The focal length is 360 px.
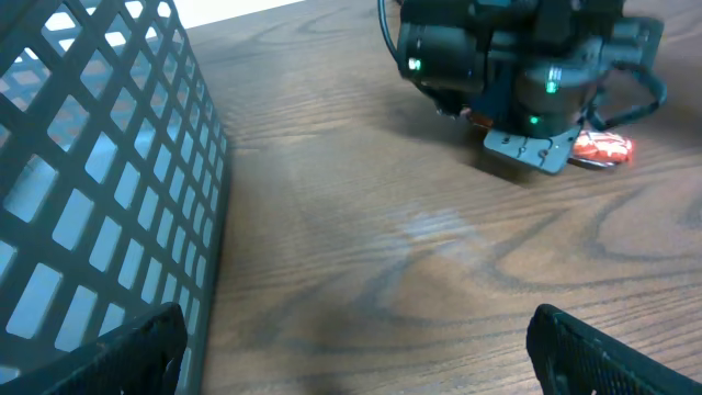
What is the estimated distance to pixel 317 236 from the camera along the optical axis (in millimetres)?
346

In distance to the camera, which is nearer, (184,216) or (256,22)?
(184,216)

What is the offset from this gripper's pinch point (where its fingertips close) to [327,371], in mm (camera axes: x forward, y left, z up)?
(181, 19, -101)

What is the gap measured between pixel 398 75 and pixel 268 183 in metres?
0.23

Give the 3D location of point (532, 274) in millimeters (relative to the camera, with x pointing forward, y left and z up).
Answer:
(302, -153, -65)

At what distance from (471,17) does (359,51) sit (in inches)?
12.90

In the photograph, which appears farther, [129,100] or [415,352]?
[415,352]

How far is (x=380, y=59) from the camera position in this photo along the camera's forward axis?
1.629ft

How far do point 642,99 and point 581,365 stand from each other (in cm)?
45.5

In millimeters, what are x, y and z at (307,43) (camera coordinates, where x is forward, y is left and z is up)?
(540, 69, 236)

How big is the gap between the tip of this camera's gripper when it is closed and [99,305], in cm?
13.6

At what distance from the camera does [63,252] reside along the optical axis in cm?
14.6

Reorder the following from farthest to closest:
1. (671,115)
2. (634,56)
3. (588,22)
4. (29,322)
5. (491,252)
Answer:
(671,115) → (491,252) → (634,56) → (588,22) → (29,322)

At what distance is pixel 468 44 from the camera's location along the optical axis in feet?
0.72

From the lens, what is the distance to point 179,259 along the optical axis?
24.7cm

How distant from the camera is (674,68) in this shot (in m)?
0.42

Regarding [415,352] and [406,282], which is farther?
[406,282]

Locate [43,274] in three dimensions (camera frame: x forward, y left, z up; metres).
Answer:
(0.136, 0.120, -0.030)

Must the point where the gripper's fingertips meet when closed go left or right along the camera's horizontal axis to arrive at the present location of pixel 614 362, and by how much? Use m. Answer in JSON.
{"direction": "right", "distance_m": 0.049}

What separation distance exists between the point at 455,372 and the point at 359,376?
73mm

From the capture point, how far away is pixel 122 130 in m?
0.20

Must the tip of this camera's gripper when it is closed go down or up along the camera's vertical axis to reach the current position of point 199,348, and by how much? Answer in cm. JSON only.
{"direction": "down", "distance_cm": 8.2}

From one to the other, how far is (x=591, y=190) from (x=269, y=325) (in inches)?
12.84

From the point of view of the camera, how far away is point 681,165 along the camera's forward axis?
0.35 meters

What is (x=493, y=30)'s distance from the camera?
0.21 metres

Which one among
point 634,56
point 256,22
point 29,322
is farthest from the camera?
point 256,22

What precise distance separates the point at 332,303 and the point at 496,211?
0.579 feet
